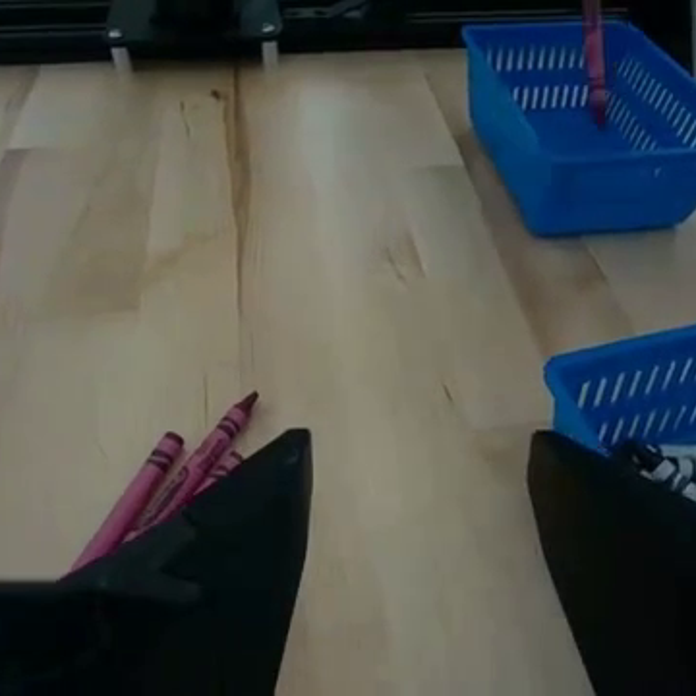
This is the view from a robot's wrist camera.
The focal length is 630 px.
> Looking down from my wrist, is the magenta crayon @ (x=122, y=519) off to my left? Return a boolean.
True
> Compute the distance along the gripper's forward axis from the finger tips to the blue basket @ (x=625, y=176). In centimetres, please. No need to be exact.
Around 22 cm.
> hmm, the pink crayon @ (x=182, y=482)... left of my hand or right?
Left.
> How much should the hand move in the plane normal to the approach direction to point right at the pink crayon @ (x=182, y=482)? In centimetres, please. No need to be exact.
Left: 8 cm / down: 7 cm.
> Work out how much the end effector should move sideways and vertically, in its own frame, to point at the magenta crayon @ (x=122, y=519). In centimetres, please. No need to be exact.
Left: 10 cm / down: 7 cm.
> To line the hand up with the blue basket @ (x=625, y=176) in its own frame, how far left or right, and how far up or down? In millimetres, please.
Right: 113 mm / up: 33 mm.
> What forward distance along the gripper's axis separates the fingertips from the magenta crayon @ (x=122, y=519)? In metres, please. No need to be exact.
Around 0.09 m.
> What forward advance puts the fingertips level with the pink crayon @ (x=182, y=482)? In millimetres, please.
Around 101 mm.
